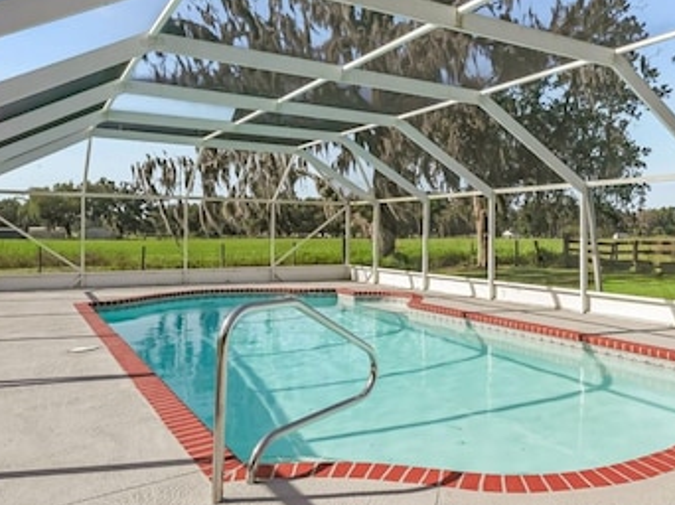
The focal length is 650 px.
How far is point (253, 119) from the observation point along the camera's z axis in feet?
38.0

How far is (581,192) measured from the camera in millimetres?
10025

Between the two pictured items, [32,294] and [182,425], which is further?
[32,294]

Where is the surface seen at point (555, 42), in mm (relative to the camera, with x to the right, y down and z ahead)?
(2373, -2297, 6648)

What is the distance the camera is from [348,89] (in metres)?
9.39

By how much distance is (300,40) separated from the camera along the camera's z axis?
23.6 ft

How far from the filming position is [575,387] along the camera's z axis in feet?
23.0

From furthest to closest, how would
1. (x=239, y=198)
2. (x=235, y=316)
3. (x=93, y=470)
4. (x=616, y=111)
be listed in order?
1. (x=239, y=198)
2. (x=616, y=111)
3. (x=93, y=470)
4. (x=235, y=316)

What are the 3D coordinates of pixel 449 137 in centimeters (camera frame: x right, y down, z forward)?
(201, -208, 1130)

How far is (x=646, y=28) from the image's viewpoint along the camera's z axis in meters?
6.32

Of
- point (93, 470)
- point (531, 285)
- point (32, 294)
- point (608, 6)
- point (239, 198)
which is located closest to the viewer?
point (93, 470)

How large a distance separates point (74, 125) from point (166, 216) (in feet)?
18.8

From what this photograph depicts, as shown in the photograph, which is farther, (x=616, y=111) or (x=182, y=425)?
(x=616, y=111)

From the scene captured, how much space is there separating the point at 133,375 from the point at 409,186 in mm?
8601

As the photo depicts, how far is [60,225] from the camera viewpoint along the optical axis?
1622cm

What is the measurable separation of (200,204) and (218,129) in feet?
17.7

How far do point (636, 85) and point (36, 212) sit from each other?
1341 cm

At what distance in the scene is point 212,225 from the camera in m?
17.6

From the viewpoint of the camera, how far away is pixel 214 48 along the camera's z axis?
7350mm

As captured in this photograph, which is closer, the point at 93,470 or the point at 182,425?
the point at 93,470

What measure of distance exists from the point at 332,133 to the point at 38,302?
20.3 ft

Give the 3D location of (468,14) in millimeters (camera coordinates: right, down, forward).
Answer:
(1297, -2352, 6140)

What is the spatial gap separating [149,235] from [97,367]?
1070 cm
